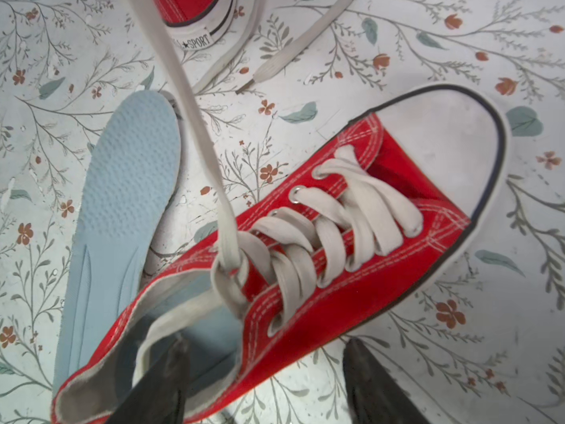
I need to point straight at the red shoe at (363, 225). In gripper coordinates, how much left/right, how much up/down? 1.8 inches right; 0.9 inches up
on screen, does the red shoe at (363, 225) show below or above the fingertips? above
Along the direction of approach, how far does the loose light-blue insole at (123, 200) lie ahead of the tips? roughly 4.9 inches
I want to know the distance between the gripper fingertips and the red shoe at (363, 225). roughly 2.7 inches
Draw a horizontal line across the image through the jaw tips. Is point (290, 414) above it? no
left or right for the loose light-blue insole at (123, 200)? left
